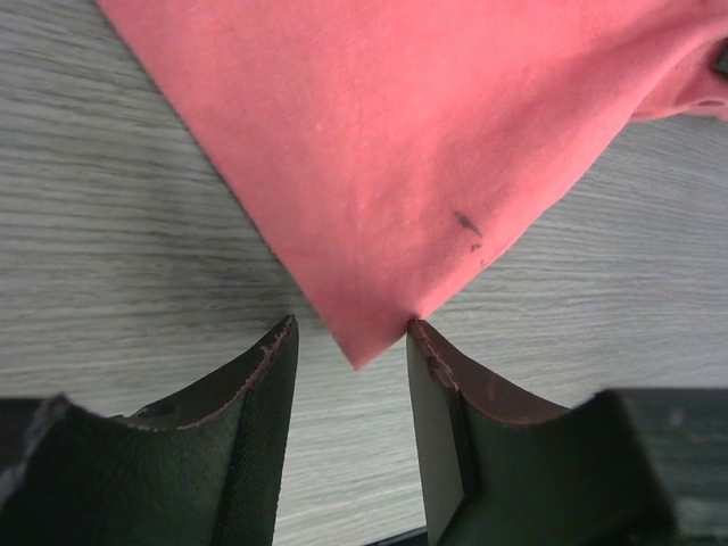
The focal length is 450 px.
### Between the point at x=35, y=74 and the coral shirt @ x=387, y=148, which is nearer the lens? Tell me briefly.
The point at x=35, y=74 is closest.

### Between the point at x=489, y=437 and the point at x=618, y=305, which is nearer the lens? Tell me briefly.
The point at x=489, y=437 is closest.

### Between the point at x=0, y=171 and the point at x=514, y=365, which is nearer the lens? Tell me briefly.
The point at x=0, y=171 is closest.

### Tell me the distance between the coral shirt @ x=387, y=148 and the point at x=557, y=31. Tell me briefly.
Looks like 7.4 cm.

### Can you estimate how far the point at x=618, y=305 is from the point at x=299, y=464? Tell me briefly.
Somewhere around 18.8 cm.

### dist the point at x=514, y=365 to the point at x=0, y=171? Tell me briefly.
About 20.5 cm.

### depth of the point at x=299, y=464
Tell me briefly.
Close to 17.2 cm.

